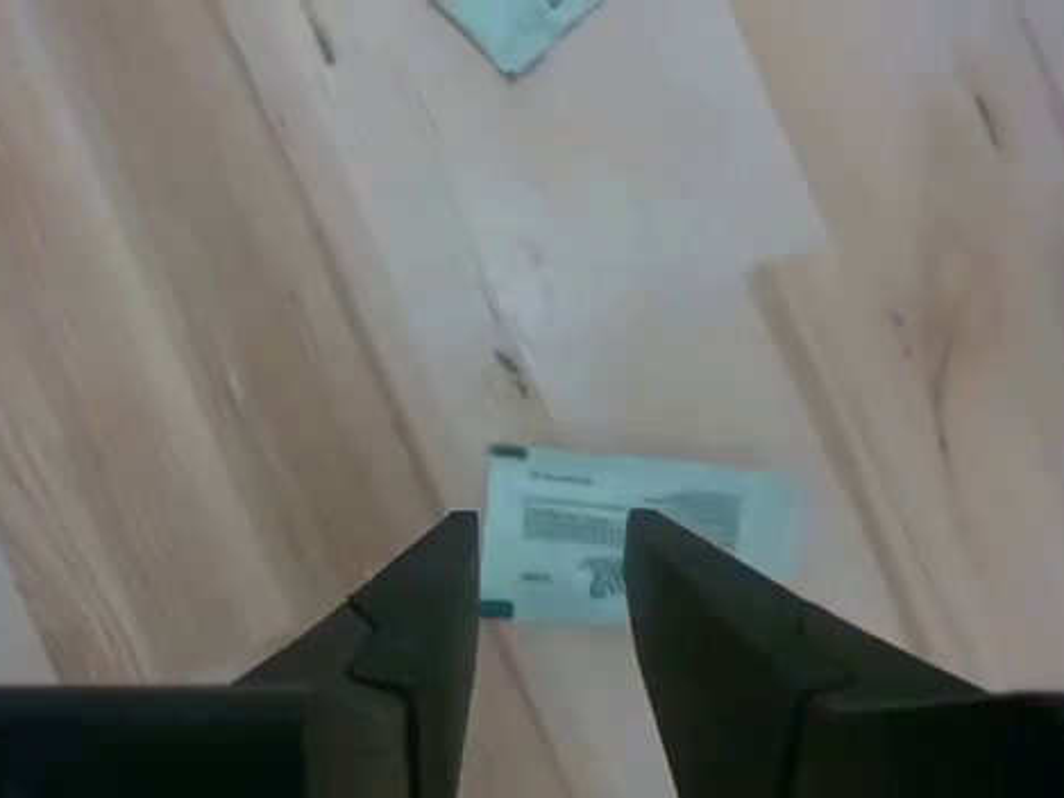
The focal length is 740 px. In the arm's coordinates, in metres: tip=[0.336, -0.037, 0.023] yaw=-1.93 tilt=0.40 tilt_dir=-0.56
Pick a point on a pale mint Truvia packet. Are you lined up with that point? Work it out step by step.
Pale mint Truvia packet: pixel (563, 497)
Going straight down, the gripper lands at: (524, 511)
Error right in the picture ≈ 0.009 m
Error up in the picture ≈ 0.002 m
Picture right, in the arm's axes = (cos(yaw), sin(yaw)) = (cos(-1.93), sin(-1.93)) = (-0.352, -0.936)
Picture up, in the arm's axes = (-sin(yaw), cos(yaw)) = (0.936, -0.352)
Move = error right * picture right + error up * picture up = 0.009 * (-0.352, -0.936) + 0.002 * (0.936, -0.352) = (-0.001, -0.009) m
Goal = tip + move = (0.336, -0.037) + (-0.001, -0.009) = (0.335, -0.046) m
Distance to move = sqrt((-0.001)^2 + (-0.009)^2) = 0.009 m
Lined up (within 0.02 m)? 0.009 < 0.02, so yes
